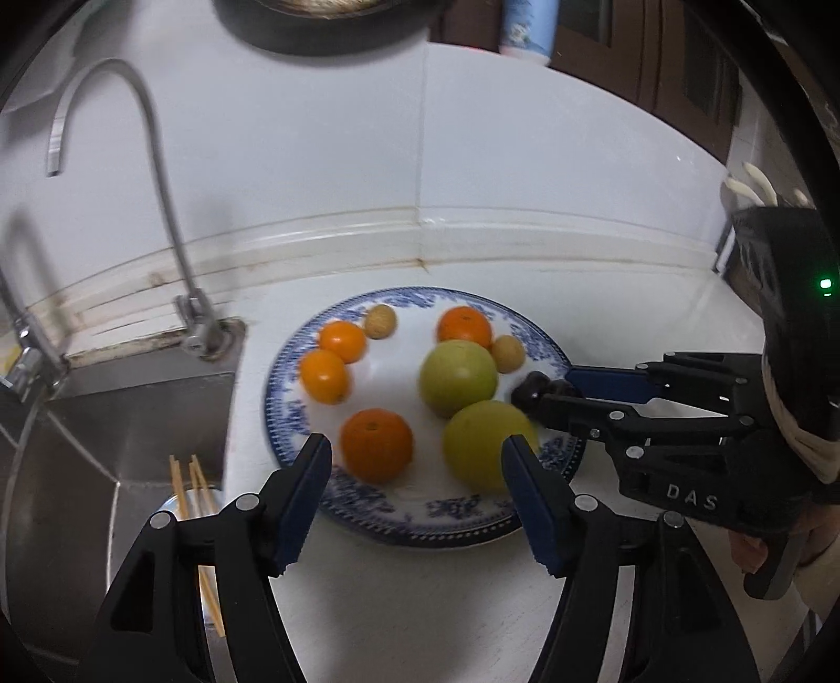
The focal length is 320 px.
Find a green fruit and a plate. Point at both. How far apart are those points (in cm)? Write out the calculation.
Green fruit: at (459, 375), depth: about 18.1 cm
Plate: at (424, 508), depth: about 15.2 cm
Difference across the image: about 7.0 cm
Depth difference = 18.1 - 15.2 = 2.9 cm
Distance = sqrt(difference across the image^2 + depth difference^2) = sqrt(7.0^2 + 2.9^2) = 7.6 cm
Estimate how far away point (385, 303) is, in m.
0.275
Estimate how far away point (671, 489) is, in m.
0.075
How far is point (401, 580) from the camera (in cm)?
13.1
